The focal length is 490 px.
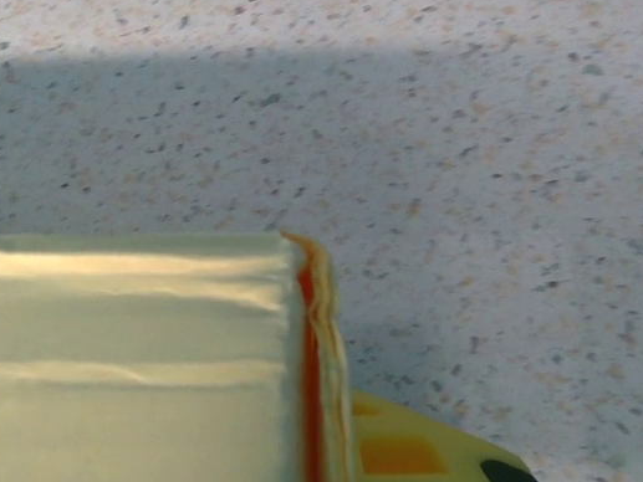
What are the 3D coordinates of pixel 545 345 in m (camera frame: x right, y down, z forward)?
(0.061, 0.029, 0.136)

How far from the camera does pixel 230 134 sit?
15.9 centimetres

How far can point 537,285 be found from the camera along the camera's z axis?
140 mm

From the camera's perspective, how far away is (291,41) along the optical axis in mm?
165

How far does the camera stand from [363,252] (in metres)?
0.147

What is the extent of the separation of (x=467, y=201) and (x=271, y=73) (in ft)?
0.252

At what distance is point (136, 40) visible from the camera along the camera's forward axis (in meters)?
0.172

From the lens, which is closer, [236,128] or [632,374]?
[632,374]

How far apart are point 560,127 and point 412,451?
117mm

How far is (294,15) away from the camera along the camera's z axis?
167mm

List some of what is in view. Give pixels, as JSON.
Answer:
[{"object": "box", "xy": [90, 386]}]

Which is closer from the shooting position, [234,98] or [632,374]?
[632,374]

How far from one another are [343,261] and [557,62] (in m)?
0.092

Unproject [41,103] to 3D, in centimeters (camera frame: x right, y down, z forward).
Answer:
(-10.1, -5.0, 17.0)

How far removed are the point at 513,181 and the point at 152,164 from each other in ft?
0.376

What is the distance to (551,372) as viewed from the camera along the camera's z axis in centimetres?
13.4

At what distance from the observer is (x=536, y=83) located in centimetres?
15.3
